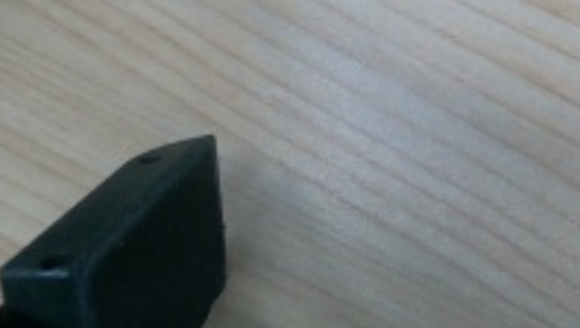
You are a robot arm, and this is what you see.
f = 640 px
Operator: Would you say the point at (16, 27) or the point at (162, 294) is farther from the camera?
Robot: The point at (16, 27).
Operator: Please tell me the depth of the point at (481, 279) as seen from the camera. Roughly is fine.
Robot: 10 cm.
Operator: Compute the depth of the point at (499, 300) in camera coordinates. Roughly is fine.
Robot: 10 cm.
Operator: What's the distance from my viewpoint to the point at (335, 306)? Roughly is fine.
Robot: 10 cm.
Operator: From the camera, how far is the point at (323, 250)? Roughly is fine.
Robot: 10 cm.
Operator: What's the range from the camera to the point at (250, 188)? Roughly is fine.
Robot: 11 cm.
